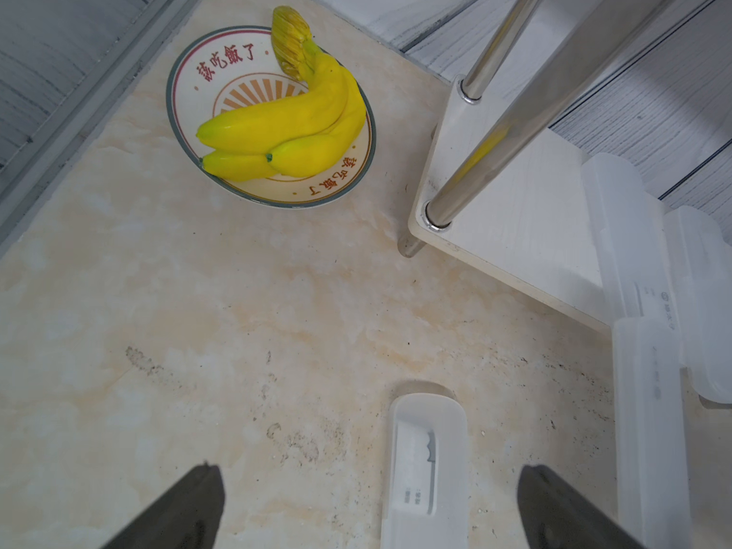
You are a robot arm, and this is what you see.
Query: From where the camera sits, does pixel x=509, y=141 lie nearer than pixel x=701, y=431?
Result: Yep
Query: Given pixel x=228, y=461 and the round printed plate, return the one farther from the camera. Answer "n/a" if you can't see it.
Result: Probably the round printed plate.
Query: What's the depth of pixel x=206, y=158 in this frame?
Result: It's about 0.267 meters away.
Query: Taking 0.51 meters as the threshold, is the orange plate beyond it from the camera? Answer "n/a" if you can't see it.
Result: n/a
